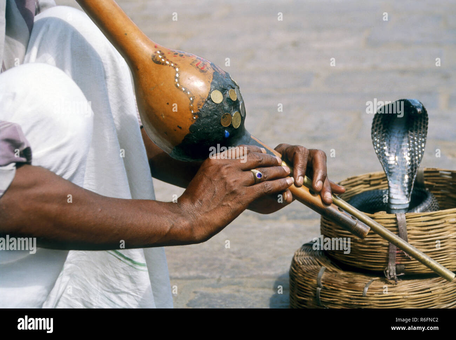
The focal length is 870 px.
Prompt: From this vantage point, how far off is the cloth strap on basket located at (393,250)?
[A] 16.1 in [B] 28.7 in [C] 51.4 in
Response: C

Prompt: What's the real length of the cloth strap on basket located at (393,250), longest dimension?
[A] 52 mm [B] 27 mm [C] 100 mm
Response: C

